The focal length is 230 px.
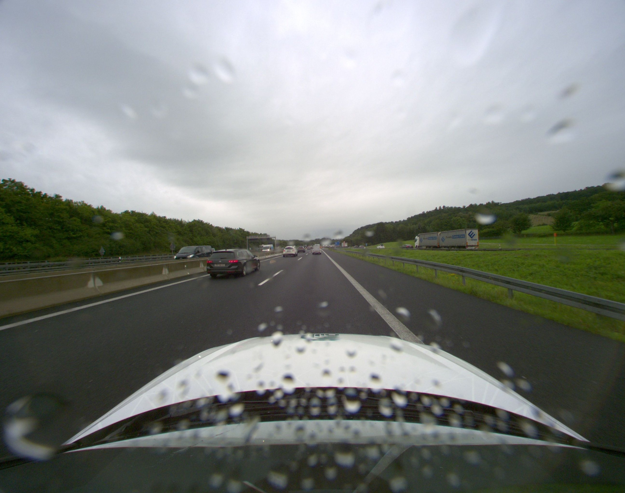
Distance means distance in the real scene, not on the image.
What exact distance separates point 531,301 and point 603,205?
2812 inches

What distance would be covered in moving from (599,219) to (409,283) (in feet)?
238

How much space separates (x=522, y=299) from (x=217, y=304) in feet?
26.9

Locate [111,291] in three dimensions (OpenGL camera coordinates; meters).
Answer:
(-7.08, -1.56, -8.05)

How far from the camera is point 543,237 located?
190ft

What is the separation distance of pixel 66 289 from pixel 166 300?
2902mm

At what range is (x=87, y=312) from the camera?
5723 mm

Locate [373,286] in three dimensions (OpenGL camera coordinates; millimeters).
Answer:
(2113, -1512, -8658)

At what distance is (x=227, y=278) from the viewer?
1140cm

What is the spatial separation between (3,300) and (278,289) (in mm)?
6597

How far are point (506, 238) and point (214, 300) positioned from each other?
8093 cm

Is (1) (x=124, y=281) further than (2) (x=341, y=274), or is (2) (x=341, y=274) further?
(2) (x=341, y=274)

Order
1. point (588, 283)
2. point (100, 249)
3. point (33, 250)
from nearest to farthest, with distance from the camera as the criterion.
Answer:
point (588, 283) < point (33, 250) < point (100, 249)

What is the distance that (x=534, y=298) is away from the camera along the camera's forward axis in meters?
6.00

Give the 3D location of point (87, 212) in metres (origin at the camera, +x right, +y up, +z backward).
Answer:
(-49.41, 6.89, -50.39)

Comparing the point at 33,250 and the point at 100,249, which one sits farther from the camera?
the point at 100,249

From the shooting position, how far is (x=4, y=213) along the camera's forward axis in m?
35.2

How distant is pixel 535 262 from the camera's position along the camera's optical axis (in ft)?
34.2

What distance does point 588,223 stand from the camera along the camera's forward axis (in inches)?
2112

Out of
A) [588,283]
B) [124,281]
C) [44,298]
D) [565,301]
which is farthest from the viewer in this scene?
[124,281]

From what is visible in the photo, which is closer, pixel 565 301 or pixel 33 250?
pixel 565 301

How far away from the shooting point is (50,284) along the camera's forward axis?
6.43m

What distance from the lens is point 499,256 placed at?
13.0 meters
